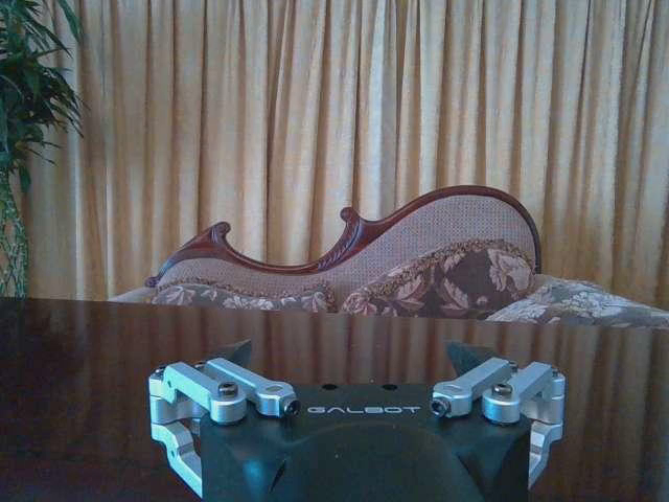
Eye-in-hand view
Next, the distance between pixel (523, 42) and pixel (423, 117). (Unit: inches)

approx 25.6 inches

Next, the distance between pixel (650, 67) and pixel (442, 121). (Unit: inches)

approx 43.6 inches

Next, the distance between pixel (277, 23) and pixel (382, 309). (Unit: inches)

approx 67.5 inches

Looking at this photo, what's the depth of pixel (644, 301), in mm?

It's roughly 2229 millimetres from the lens.

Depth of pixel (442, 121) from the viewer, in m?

The camera is 2.241 metres from pixel (442, 121).

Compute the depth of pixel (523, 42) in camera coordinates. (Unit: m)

Roughly 2.171 metres.

